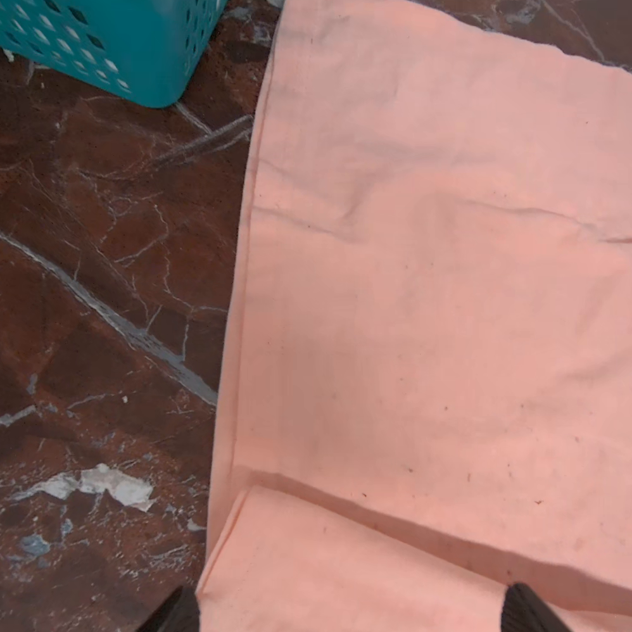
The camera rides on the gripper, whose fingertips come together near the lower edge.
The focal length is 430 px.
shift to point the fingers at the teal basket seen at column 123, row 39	Left 9.1 cm, then up 12.2 cm
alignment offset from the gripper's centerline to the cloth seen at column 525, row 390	Right 9.6 cm, then down 2.6 cm
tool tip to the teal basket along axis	15.2 cm
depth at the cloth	23.1 cm
